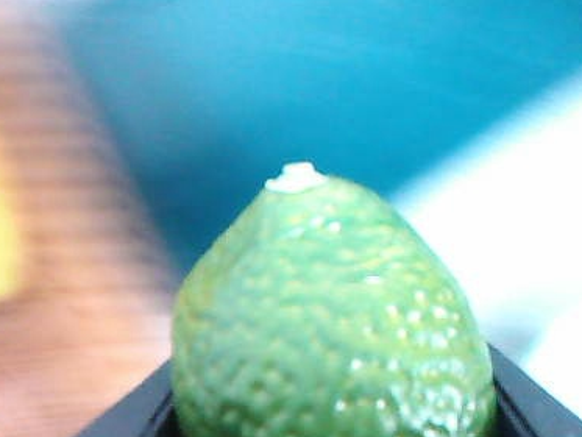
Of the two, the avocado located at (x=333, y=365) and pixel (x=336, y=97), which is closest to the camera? That would be the avocado located at (x=333, y=365).
